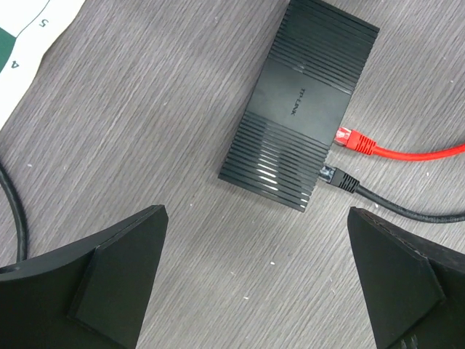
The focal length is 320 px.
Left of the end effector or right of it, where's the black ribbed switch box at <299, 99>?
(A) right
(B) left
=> (A) right
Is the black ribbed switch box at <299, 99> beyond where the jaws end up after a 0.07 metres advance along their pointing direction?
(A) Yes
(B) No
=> (A) Yes
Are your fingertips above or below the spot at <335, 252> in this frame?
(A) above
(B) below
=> (A) above
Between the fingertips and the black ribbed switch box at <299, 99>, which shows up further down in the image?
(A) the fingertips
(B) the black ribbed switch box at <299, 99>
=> (A) the fingertips
